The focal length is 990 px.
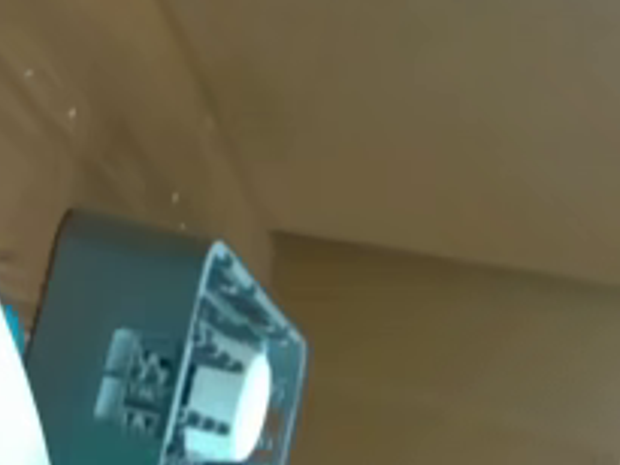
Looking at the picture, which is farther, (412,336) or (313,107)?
(412,336)

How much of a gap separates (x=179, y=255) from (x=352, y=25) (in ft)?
0.804

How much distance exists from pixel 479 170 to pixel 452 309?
34.2 cm

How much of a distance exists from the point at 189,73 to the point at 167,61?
5.9 cm

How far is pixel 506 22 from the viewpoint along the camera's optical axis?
0.729 metres

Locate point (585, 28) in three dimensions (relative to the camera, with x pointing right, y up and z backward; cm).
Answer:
(17.6, 13.7, -72.4)

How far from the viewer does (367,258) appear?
1.323 metres

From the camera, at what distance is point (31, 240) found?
0.592m

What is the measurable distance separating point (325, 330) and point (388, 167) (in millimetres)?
333

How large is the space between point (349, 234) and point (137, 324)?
2.233ft

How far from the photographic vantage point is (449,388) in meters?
1.282

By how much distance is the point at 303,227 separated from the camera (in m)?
1.288

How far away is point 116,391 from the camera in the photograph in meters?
0.608

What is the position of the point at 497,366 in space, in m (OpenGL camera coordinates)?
(0.214, -0.162, -1.285)

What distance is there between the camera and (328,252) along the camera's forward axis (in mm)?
1329

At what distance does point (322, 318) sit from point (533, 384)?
257mm

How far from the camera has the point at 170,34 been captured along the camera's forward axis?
0.786 m

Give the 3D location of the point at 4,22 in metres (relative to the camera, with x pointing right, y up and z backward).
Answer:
(-0.164, 0.115, -0.512)

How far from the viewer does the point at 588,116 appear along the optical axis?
85.3 centimetres
